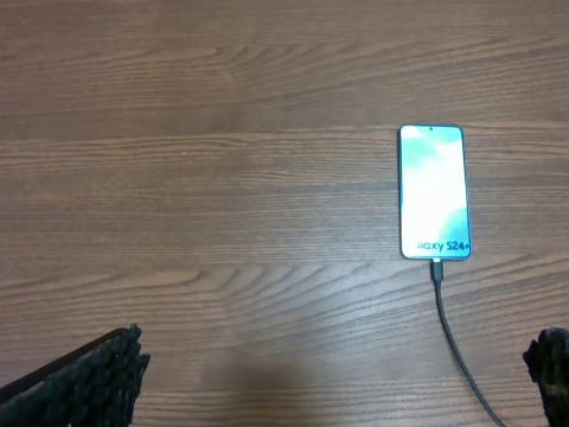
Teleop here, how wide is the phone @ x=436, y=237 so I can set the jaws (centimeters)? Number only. 7.5
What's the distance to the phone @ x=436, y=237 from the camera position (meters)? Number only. 0.418
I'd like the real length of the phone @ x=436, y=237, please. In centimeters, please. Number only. 15.6
